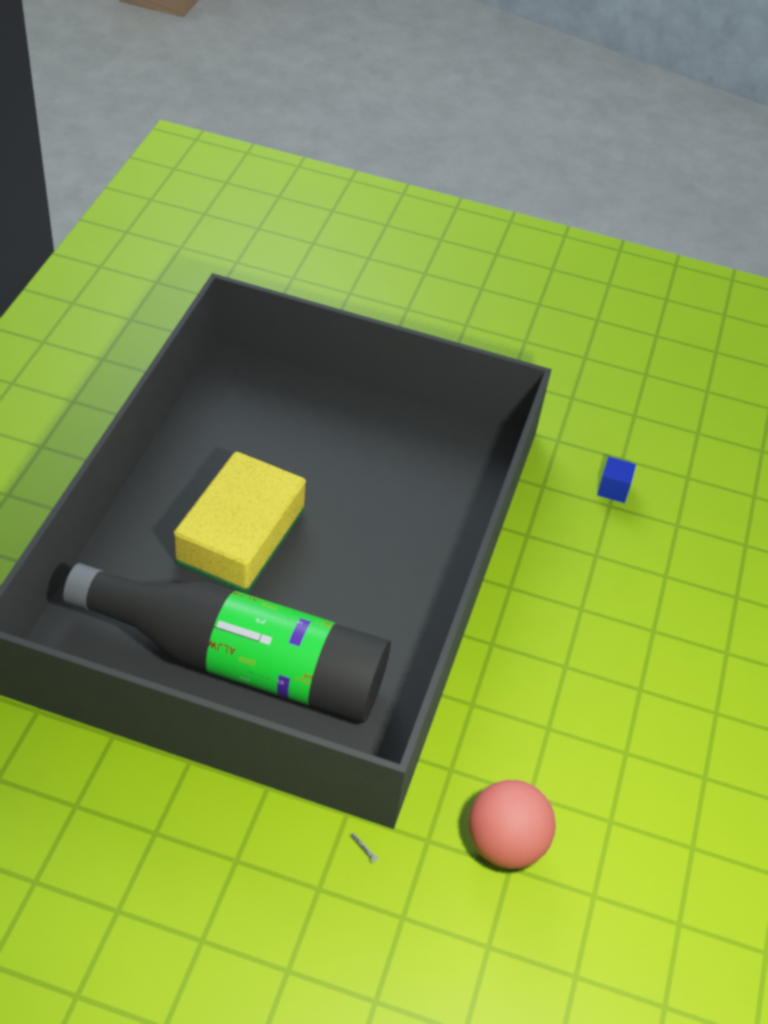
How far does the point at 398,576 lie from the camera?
40.09 inches

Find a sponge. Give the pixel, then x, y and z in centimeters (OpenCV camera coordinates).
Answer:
(239,522), at (-10.8, 0.8, 99.0)

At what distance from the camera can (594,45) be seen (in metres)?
3.30

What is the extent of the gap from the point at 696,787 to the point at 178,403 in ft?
1.72

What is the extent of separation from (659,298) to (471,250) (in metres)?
0.19

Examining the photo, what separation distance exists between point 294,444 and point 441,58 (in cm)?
235.5

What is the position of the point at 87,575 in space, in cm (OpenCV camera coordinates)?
(-21.0, 4.5, 93.8)

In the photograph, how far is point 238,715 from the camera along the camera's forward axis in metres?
0.84

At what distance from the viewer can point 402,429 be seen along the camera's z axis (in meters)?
1.12

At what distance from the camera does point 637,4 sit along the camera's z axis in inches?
125.42

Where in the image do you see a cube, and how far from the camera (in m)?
[616,479], 1.077 m

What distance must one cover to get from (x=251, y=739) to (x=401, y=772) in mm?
102

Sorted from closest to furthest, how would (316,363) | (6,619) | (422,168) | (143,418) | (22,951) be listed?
(22,951) → (6,619) → (143,418) → (316,363) → (422,168)

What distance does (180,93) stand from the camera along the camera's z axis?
300.6 centimetres

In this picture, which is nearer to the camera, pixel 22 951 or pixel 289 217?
pixel 22 951

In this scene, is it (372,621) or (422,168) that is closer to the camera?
(372,621)

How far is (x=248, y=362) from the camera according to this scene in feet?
3.81

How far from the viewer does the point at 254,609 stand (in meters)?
0.91

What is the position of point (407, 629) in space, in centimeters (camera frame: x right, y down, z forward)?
(1.8, 8.8, 98.6)
